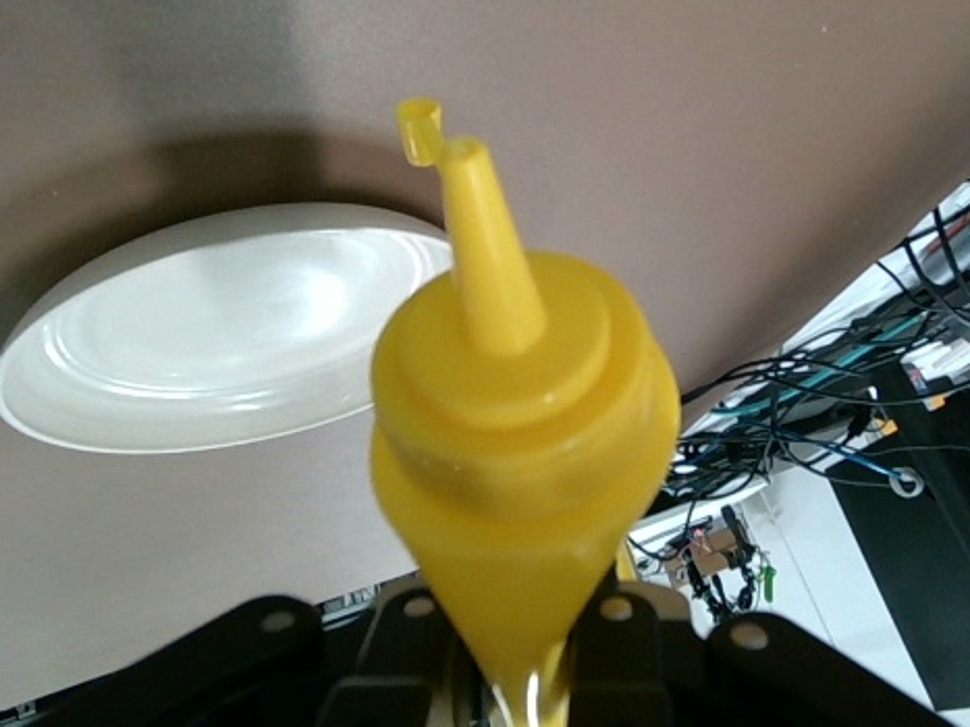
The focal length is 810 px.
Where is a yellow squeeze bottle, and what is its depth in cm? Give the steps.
Location: (522, 377)
Edges: (378, 416), (673, 445)
Apparent span = sqrt((673 - 378)^2 + (445 - 416)^2) = 296 px
Physical span ≈ 4.2 cm
Depth = focal length * physical span / apparent span = 810 * 4.2 / 296 = 11.5 cm
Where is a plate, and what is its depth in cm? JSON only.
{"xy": [221, 331], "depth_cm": 35.8}
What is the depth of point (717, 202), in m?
0.450
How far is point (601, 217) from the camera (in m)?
0.413
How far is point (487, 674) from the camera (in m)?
0.119
